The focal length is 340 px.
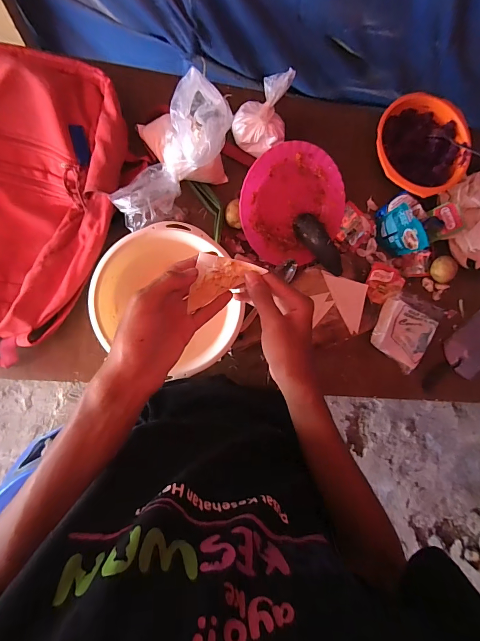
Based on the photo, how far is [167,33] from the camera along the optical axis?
0.811 meters

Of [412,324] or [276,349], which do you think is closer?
[276,349]

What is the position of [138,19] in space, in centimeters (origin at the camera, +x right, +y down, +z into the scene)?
(-24.2, -71.5, 80.6)

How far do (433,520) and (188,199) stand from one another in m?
1.772

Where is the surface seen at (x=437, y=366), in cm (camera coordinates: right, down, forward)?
(42.3, 9.9, 72.8)

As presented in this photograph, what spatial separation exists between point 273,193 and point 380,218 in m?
0.242

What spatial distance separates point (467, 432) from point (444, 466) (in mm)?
214

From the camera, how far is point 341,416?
1540 millimetres

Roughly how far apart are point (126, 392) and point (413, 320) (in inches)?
23.96

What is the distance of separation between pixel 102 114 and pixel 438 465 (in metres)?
1.862

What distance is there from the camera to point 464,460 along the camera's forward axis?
1643 mm

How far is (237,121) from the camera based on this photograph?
627 millimetres

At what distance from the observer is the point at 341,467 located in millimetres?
360

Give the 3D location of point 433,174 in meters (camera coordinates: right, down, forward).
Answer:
(0.401, -0.302, 0.701)

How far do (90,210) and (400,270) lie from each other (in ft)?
2.039

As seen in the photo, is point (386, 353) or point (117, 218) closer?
point (117, 218)

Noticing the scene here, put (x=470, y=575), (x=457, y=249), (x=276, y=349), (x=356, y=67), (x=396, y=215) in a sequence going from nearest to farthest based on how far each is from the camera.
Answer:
1. (x=276, y=349)
2. (x=396, y=215)
3. (x=457, y=249)
4. (x=356, y=67)
5. (x=470, y=575)

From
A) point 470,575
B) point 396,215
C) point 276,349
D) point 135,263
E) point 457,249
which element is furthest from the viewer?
point 470,575

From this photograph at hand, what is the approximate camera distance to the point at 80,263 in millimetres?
584

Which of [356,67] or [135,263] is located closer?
[135,263]

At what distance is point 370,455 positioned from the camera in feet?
5.042

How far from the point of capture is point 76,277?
57.9 centimetres

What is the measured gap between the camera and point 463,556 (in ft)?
5.218
